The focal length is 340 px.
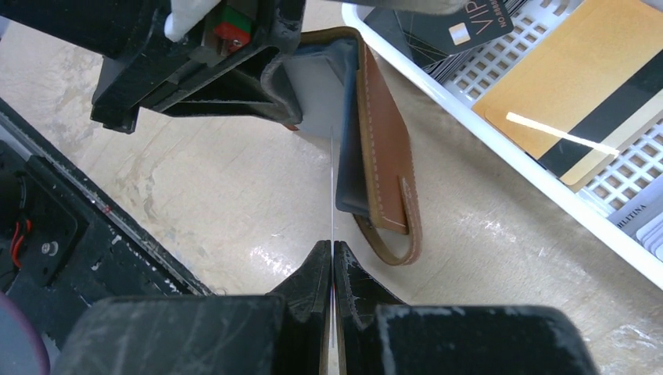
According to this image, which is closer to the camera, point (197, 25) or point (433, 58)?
point (197, 25)

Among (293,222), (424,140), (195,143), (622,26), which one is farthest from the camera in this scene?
(195,143)

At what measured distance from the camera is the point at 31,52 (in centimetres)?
39.8

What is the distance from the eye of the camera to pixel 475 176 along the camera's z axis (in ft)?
0.66

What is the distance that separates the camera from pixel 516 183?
19.3 centimetres

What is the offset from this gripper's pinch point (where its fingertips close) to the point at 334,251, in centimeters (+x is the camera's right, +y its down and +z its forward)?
(0.1, -0.4, -2.2)

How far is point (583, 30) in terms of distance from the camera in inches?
6.45

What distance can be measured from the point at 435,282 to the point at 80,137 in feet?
1.19

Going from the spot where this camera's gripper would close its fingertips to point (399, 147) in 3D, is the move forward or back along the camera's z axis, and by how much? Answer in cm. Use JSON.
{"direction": "forward", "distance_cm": 2.8}

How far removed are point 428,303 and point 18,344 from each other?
36.9 centimetres

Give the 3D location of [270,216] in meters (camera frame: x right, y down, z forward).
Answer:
(-0.048, 0.018, 0.246)

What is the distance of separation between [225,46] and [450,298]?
17.5cm

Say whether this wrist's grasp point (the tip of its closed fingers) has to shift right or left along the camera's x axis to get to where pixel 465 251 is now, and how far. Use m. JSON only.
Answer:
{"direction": "right", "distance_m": 0.076}

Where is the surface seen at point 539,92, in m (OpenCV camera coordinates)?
(0.099, -0.049, 0.166)

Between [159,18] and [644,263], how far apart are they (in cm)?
18.9

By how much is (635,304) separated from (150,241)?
32.6cm

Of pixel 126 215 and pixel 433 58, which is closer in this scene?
pixel 433 58

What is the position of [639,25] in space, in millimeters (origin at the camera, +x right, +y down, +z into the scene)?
(140, -77, 156)

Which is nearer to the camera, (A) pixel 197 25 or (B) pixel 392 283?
(A) pixel 197 25

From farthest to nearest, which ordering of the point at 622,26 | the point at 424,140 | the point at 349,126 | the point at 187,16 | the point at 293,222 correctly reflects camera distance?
the point at 293,222, the point at 424,140, the point at 622,26, the point at 349,126, the point at 187,16

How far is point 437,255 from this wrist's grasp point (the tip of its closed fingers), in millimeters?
82

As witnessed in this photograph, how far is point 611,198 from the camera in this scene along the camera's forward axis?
173 mm

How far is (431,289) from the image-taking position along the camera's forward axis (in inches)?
7.87

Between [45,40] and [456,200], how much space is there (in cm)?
49.0

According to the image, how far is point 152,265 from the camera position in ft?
0.90

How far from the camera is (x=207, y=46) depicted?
0.08 meters

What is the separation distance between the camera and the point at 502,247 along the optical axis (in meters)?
0.19
